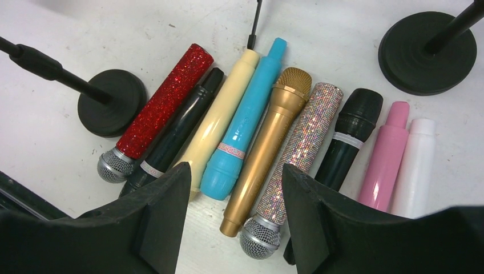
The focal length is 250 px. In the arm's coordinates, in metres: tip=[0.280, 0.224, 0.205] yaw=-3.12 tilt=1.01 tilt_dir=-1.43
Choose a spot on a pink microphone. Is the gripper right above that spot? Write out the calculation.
Pink microphone: at (377, 188)
Spot straight below the gripper: (262, 167)
Offset right in the image ≈ 0.136 m
Offset up in the image ≈ -0.025 m
Image right, in the arm's axes = (cos(yaw), sin(yaw)) = (cos(-3.12), sin(-3.12)) = (-1.000, -0.022)
Image up, in the arm's axes = (-sin(yaw), cos(yaw)) = (0.022, -1.000)
Move = offset right × image right + offset up × image up = 0.136 × (-1.000, -0.022) + (-0.025) × (0.022, -1.000) = (-0.137, 0.022) m
New position = tip + move = (0.280, 0.224) + (-0.137, 0.022) = (0.143, 0.246) m
Length of the move = √((-0.137)² + 0.022²) = 0.139 m
Lined up (within 0.02 m)? 0.139 ≥ 0.02, so no
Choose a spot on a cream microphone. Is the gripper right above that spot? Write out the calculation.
Cream microphone: at (209, 134)
Spot straight below the gripper: (262, 167)
Offset right in the image ≈ -0.070 m
Offset up in the image ≈ 0.045 m
Image right, in the arm's axes = (cos(yaw), sin(yaw)) = (cos(-3.12), sin(-3.12)) = (-1.000, -0.022)
Image up, in the arm's axes = (-sin(yaw), cos(yaw)) = (0.022, -1.000)
Move = offset right × image right + offset up × image up = -0.070 × (-1.000, -0.022) + 0.045 × (0.022, -1.000) = (0.071, -0.043) m
New position = tip + move = (0.280, 0.224) + (0.071, -0.043) = (0.351, 0.181) m
Length of the move = √(0.071² + (-0.043)²) = 0.083 m
Lined up (within 0.02 m)? 0.083 ≥ 0.02, so no
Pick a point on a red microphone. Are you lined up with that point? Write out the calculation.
Red microphone: at (116, 160)
Spot straight below the gripper: (262, 167)
Offset right in the image ≈ -0.198 m
Offset up in the image ≈ 0.009 m
Image right, in the arm's axes = (cos(yaw), sin(yaw)) = (cos(-3.12), sin(-3.12)) = (-1.000, -0.022)
Image up, in the arm's axes = (-sin(yaw), cos(yaw)) = (0.022, -1.000)
Move = offset right × image right + offset up × image up = -0.198 × (-1.000, -0.022) + 0.009 × (0.022, -1.000) = (0.198, -0.005) m
New position = tip + move = (0.280, 0.224) + (0.198, -0.005) = (0.478, 0.219) m
Length of the move = √(0.198² + (-0.005)²) = 0.198 m
Lined up (within 0.02 m)? 0.198 ≥ 0.02, so no
